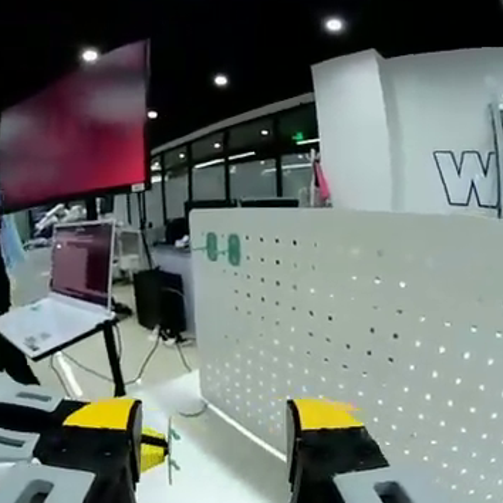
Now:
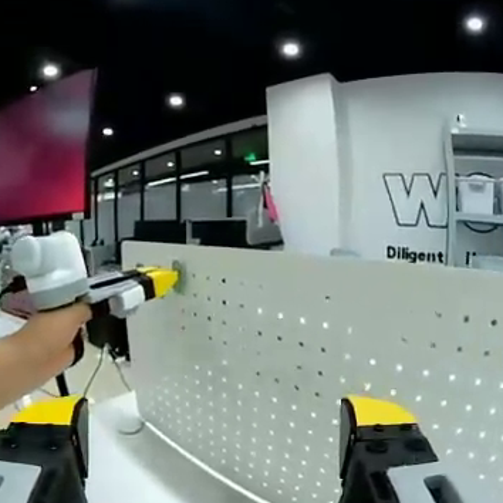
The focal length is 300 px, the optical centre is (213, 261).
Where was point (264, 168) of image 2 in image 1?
[314, 146]
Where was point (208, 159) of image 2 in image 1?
[255, 140]
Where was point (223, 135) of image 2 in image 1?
[270, 115]
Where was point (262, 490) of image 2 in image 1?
hidden
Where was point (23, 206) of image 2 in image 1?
[78, 182]
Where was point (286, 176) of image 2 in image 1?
[337, 154]
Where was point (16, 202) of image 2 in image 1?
[69, 179]
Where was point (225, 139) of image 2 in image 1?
[272, 119]
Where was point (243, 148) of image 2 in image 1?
[290, 127]
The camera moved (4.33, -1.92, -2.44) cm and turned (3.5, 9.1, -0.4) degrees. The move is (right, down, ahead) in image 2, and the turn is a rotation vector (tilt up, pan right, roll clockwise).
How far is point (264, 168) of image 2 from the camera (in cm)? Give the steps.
In image 1: (314, 146)
Lens distortion: too large to triangulate
Estimated depth ≈ 370.3 cm
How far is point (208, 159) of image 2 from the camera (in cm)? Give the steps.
In image 1: (255, 140)
Lens distortion: too large to triangulate
Estimated depth ≈ 434.9 cm
